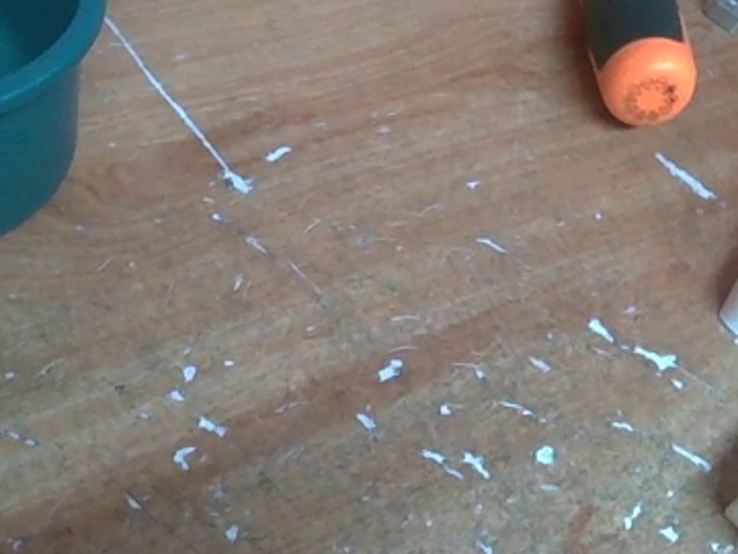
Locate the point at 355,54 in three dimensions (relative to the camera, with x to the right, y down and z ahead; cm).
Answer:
(-0.5, -8.5, 30.5)

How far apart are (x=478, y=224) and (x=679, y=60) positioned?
0.317ft

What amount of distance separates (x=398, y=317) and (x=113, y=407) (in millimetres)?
86

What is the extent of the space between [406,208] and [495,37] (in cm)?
10.8

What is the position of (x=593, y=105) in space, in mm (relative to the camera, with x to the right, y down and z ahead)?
(90, -68, 321)

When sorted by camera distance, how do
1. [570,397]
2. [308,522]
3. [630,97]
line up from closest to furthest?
1. [308,522]
2. [570,397]
3. [630,97]

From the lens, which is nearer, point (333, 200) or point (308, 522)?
point (308, 522)

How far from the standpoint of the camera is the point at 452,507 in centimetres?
21.0

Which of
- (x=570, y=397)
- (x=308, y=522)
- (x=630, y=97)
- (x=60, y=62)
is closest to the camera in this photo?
(x=60, y=62)

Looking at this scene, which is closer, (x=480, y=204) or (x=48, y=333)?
(x=48, y=333)

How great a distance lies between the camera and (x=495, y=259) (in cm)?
26.3

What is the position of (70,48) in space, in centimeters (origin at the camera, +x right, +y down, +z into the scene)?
(-6.8, -5.2, 18.1)

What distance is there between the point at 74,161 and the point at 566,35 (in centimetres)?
21.3

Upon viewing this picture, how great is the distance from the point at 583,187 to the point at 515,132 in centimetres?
3.3

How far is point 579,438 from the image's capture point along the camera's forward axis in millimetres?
231

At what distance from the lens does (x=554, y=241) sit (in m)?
0.274

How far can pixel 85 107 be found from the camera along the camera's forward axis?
25.7 cm

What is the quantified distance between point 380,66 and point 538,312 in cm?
11.5

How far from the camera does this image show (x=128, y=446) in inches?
7.82

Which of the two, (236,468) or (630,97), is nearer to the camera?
(236,468)

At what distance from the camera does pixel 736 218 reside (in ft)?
0.996

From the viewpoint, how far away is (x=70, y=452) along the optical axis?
0.194m

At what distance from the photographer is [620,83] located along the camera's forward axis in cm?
29.1
